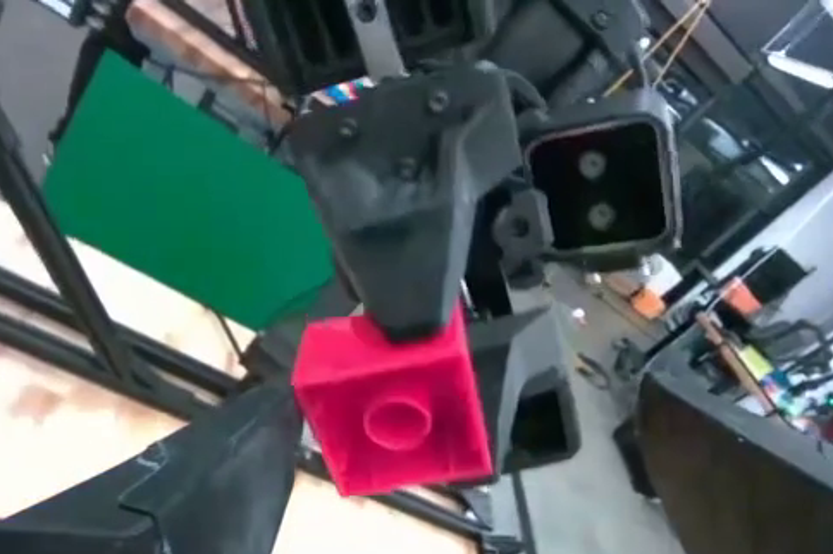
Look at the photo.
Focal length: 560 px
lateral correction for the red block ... left
